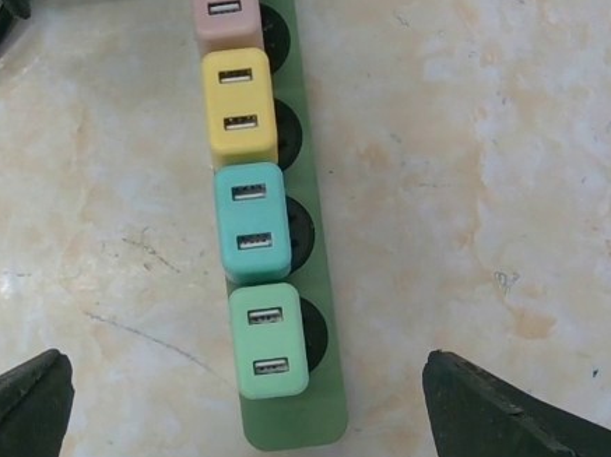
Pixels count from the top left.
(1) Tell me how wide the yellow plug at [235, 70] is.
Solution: about 1.0 inches
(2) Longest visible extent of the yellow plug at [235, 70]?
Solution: about 1.7 inches
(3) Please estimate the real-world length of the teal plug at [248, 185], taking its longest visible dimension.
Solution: about 1.7 inches
